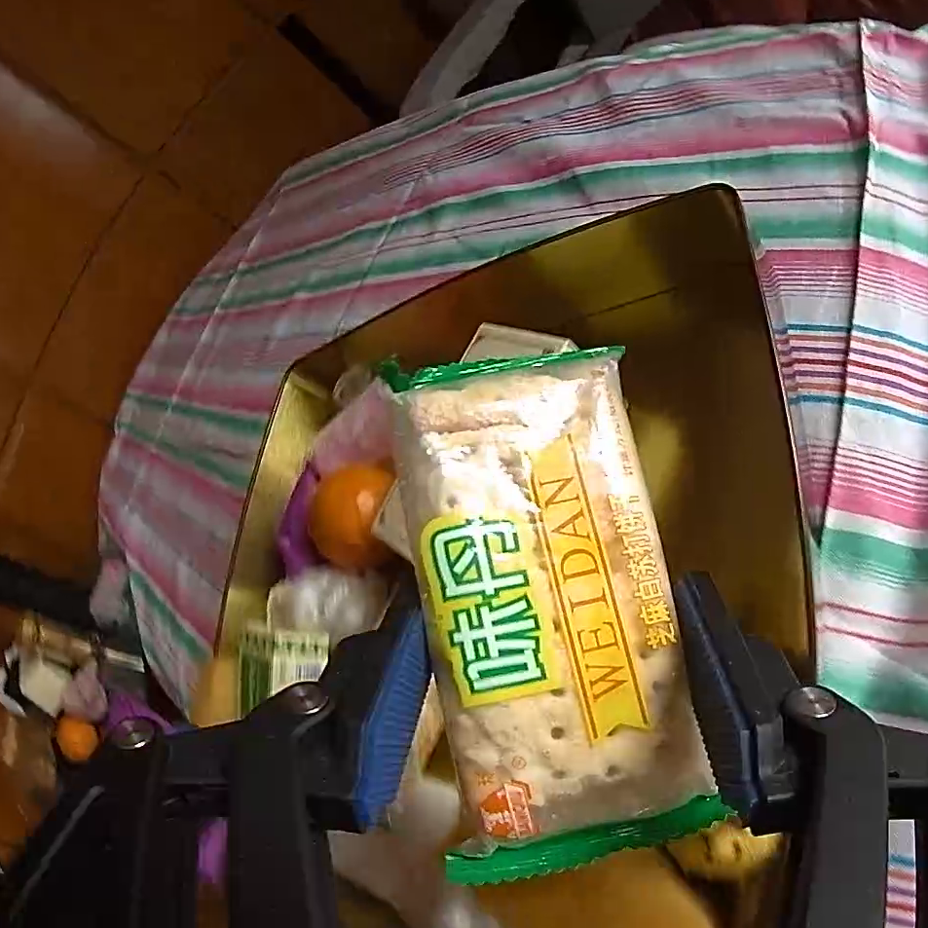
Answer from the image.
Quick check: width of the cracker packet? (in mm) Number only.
47
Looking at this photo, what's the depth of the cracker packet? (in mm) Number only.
106
